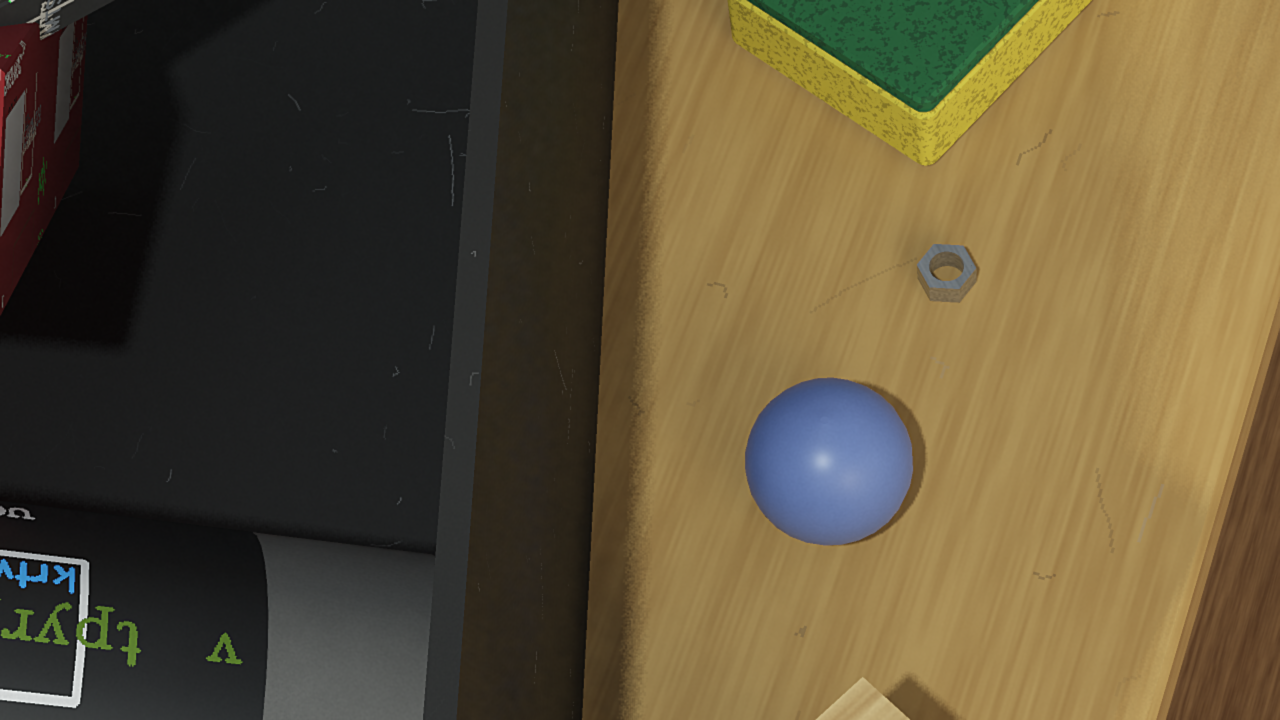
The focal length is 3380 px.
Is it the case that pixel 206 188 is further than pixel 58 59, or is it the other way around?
pixel 206 188

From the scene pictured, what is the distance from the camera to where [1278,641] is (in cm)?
166.1

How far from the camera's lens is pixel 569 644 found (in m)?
0.774

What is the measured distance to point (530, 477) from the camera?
0.714 metres

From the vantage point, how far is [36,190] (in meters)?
0.787

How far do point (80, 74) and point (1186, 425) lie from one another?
11.55 inches

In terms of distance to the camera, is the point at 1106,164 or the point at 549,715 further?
the point at 1106,164

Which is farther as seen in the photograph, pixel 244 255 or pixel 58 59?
pixel 244 255

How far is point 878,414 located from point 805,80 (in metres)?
0.121

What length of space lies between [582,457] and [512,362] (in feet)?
0.386

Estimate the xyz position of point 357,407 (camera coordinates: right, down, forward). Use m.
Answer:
(-0.070, 0.012, 0.842)

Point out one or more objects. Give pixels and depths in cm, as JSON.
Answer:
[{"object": "ball", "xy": [828, 461], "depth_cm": 78.1}]

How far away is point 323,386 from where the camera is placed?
2.774ft

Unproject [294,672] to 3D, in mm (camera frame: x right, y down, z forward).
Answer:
(-70, 64, 688)

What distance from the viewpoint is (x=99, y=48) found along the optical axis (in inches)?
35.69

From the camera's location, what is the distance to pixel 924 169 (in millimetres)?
865

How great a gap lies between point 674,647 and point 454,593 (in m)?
0.185

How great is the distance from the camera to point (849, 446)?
782 millimetres
